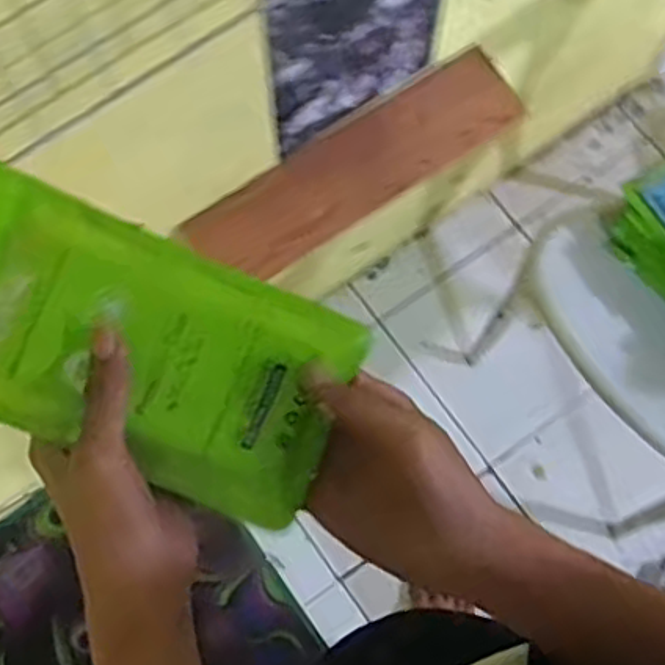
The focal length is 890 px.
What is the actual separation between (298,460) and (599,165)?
1.323m

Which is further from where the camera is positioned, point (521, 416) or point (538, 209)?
point (538, 209)

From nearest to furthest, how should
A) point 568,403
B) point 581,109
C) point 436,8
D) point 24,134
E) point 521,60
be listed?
point 24,134
point 436,8
point 521,60
point 568,403
point 581,109

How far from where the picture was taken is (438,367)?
146.5 centimetres

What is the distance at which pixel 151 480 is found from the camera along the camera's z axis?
427 millimetres

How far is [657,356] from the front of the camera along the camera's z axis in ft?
3.427

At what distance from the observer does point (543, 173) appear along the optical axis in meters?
1.584

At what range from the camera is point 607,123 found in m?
1.619

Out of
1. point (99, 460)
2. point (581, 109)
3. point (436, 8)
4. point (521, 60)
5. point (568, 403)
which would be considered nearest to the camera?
point (99, 460)

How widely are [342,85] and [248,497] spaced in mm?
575

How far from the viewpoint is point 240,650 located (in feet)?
4.299

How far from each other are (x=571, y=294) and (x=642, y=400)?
5.78 inches

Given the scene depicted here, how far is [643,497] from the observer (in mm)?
1376

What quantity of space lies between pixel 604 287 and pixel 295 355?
0.708 meters

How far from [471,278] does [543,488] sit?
37.5 cm

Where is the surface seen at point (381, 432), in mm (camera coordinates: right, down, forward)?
(23, 46, 412)

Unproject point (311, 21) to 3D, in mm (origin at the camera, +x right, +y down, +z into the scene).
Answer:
(-18, -265, 764)

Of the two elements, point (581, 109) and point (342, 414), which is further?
point (581, 109)

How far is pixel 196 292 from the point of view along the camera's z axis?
1.388 feet

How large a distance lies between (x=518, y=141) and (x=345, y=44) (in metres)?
0.773

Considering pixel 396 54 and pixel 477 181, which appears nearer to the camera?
pixel 396 54

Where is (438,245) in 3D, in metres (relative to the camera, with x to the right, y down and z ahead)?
(0.181, -0.149, 1.536)

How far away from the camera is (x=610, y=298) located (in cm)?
104.8
